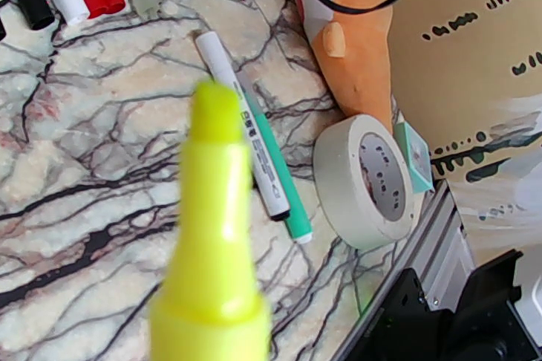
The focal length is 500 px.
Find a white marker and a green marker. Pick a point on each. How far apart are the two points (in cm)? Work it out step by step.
White marker: pixel (210, 47), depth: about 34.1 cm
Green marker: pixel (299, 226), depth: about 35.3 cm
Offset across the image: about 14.3 cm
Depth offset = 35.3 - 34.1 = 1.2 cm
Total distance = sqrt(offset across the image^2 + depth offset^2) = sqrt(14.3^2 + 1.2^2) = 14.4 cm
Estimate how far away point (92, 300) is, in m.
0.246
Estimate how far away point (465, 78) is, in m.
0.547
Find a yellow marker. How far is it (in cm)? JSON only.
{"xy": [210, 319], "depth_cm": 5.2}
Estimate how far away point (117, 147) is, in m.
0.280
